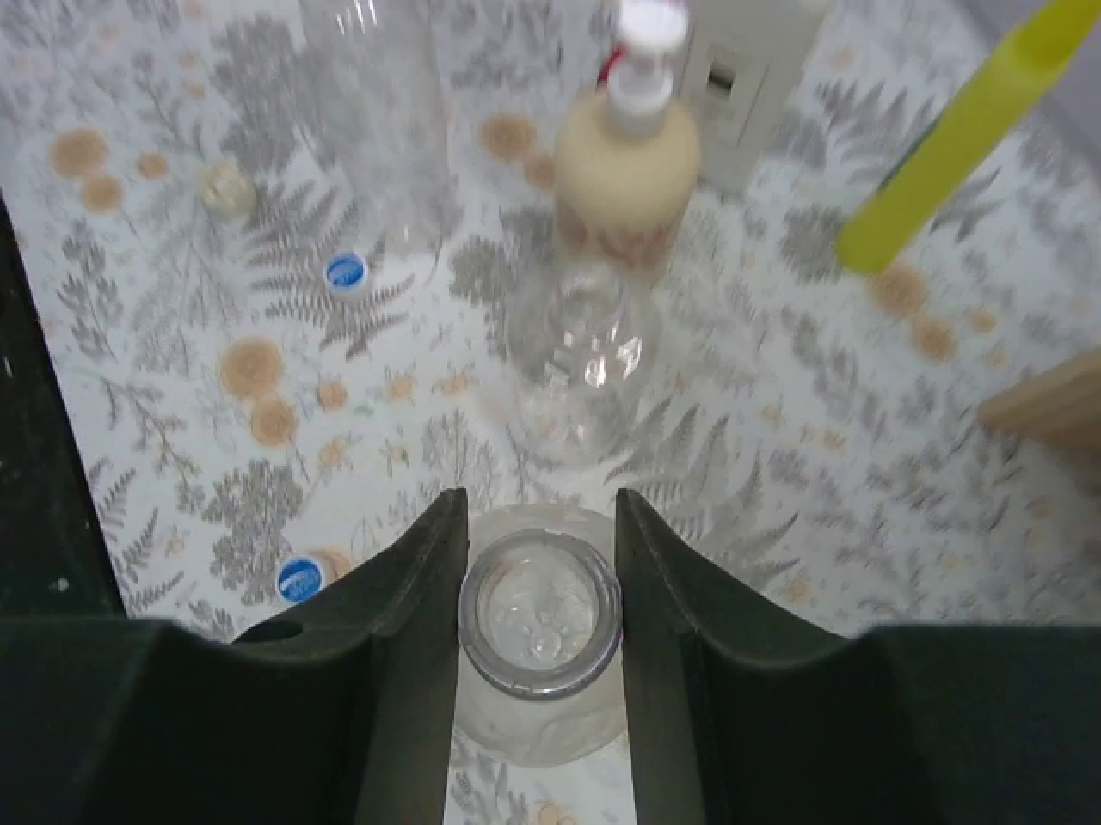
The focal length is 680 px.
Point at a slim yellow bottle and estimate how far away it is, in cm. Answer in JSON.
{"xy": [1029, 59], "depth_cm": 29.6}
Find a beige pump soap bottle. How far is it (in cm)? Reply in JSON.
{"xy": [628, 138], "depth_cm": 32.3}
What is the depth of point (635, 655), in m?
0.111
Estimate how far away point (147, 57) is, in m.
0.496
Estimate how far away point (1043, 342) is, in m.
0.441
